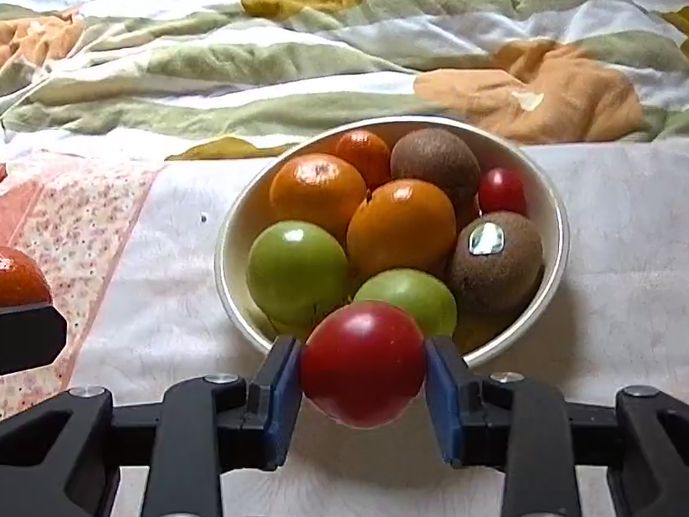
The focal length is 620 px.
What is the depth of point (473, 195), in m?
0.366
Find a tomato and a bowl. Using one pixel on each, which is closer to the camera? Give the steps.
Tomato: at (363, 363), depth ≈ 13.1 cm
Bowl: at (553, 226), depth ≈ 33.4 cm
Depths: 13.1 < 33.4
Answer: tomato
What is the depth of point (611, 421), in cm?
8.7
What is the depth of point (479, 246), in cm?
31.3
